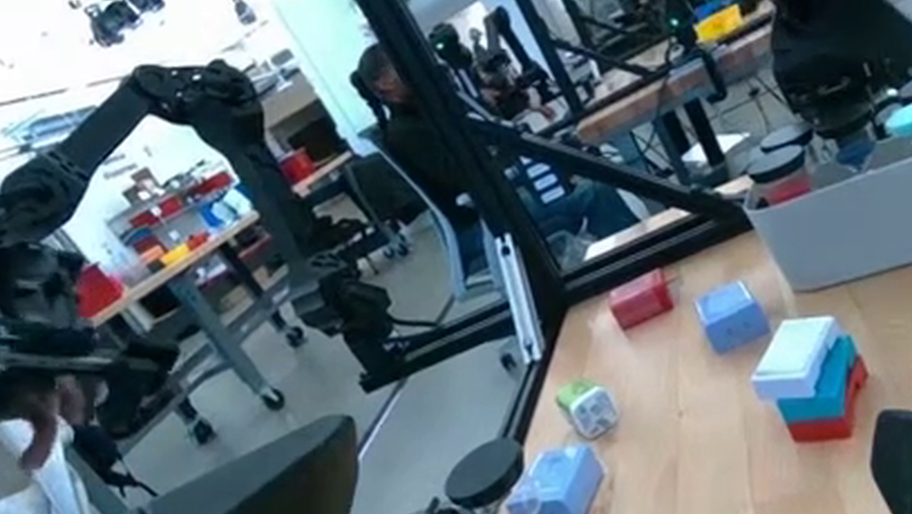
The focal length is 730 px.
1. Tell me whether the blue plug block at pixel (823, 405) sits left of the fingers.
No
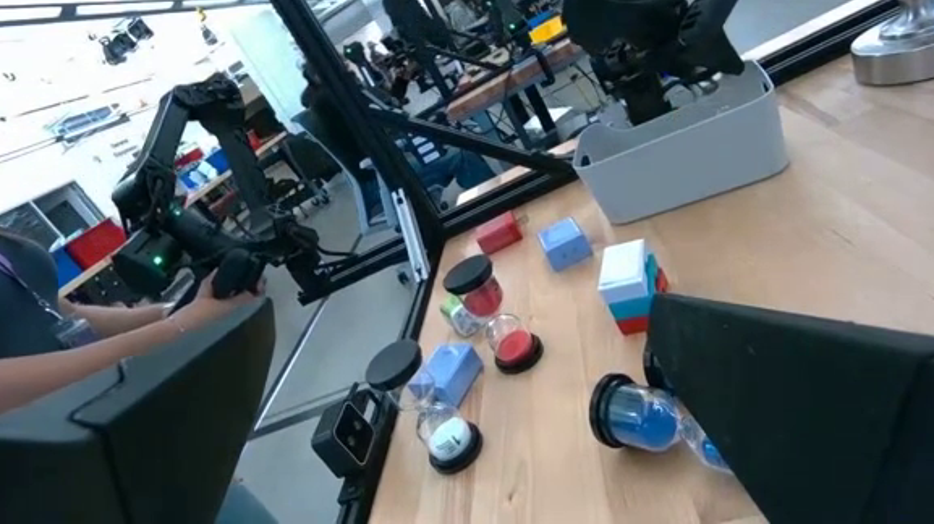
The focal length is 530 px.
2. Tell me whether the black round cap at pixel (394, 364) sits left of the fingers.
Yes
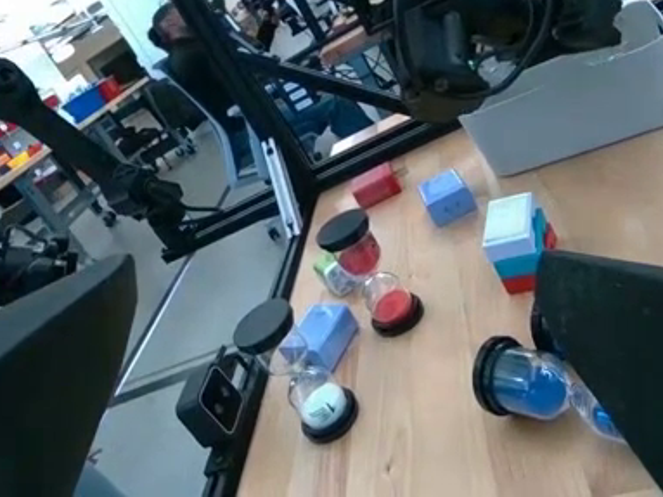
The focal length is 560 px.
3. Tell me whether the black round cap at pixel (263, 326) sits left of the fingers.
Yes
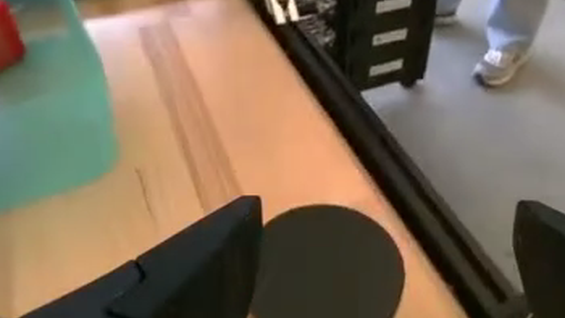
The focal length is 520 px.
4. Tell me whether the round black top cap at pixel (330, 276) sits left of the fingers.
Yes
